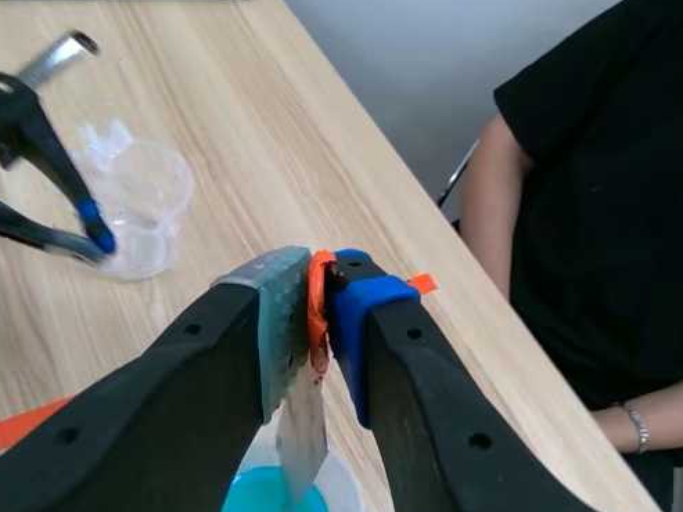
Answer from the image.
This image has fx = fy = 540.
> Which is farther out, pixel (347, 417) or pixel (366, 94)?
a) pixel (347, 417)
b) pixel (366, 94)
b) pixel (366, 94)
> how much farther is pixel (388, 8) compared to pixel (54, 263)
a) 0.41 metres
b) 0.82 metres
a) 0.41 metres
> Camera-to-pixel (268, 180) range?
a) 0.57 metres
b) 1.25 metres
a) 0.57 metres
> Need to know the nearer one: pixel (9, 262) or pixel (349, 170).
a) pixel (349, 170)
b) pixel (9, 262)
b) pixel (9, 262)
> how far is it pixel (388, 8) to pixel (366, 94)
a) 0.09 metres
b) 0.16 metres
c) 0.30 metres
b) 0.16 metres
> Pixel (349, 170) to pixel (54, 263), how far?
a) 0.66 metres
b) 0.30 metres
b) 0.30 metres
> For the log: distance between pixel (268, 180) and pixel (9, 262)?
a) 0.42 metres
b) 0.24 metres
b) 0.24 metres
